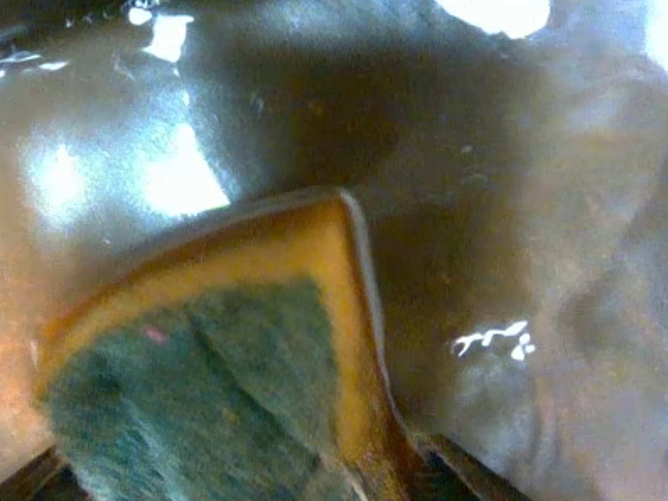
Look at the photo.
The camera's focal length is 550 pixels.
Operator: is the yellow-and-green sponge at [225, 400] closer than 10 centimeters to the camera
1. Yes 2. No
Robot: 1.
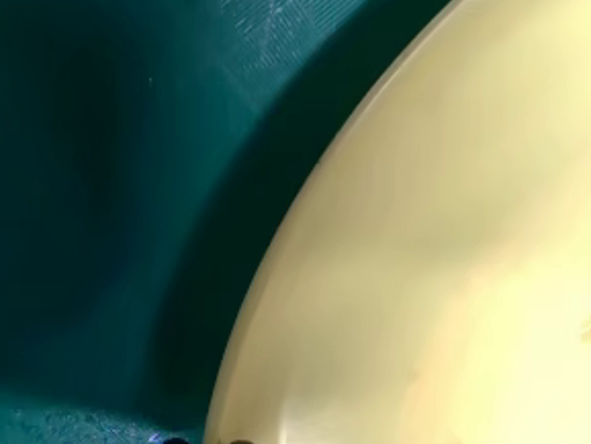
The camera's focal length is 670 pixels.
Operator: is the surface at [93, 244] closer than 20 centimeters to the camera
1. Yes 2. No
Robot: 1.
